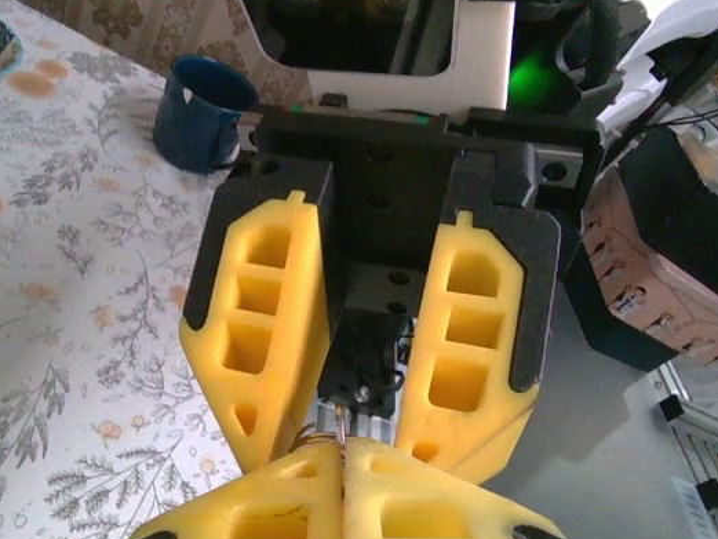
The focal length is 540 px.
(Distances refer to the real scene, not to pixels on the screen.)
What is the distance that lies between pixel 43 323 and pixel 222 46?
1.446ft

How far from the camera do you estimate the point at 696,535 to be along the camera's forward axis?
589mm

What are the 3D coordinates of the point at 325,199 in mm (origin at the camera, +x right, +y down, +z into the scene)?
(-8, -17, 131)

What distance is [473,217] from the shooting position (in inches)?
4.74

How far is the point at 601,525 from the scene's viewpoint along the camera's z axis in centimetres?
52.0

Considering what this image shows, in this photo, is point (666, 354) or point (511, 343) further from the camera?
point (666, 354)

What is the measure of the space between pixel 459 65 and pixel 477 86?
0.013m

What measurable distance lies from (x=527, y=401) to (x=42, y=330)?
35.1 cm

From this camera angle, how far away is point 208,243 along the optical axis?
0.403 ft

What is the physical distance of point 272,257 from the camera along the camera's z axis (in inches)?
5.03

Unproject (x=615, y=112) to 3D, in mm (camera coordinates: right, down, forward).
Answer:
(196, -120, 418)

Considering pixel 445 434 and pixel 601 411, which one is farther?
pixel 601 411

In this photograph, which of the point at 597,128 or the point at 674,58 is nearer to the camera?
the point at 597,128

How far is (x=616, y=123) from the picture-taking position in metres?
0.440

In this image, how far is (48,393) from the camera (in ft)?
1.080

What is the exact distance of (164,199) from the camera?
49.8cm

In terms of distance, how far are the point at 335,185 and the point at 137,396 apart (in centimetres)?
28.4

